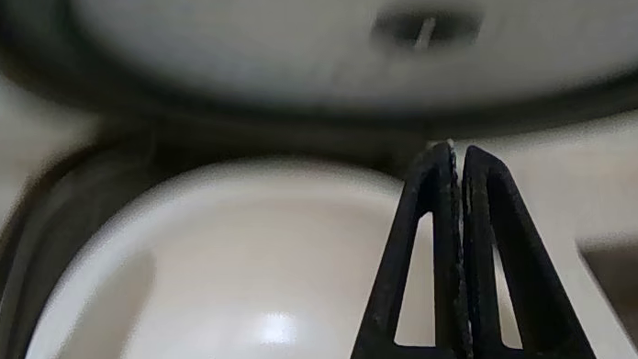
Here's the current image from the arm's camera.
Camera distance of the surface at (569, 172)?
687 mm

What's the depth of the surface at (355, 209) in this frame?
288 mm

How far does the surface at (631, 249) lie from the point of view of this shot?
666 mm

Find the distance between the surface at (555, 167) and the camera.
674 mm

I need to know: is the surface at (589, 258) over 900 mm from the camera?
no

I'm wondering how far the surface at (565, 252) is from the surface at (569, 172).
130 mm

